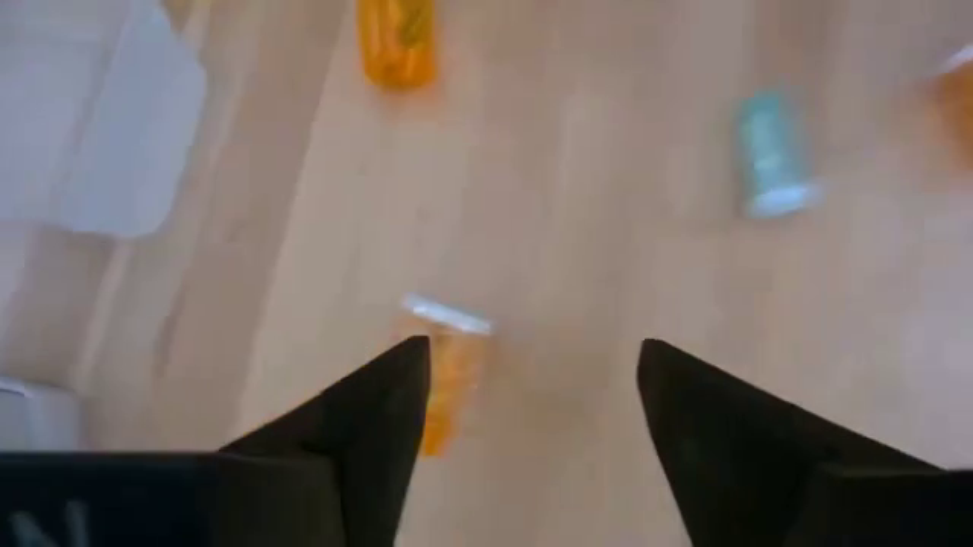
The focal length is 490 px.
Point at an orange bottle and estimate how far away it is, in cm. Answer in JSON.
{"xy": [397, 37], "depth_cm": 26.0}
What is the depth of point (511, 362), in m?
0.253
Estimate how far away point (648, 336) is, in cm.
25.2
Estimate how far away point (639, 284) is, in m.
0.257
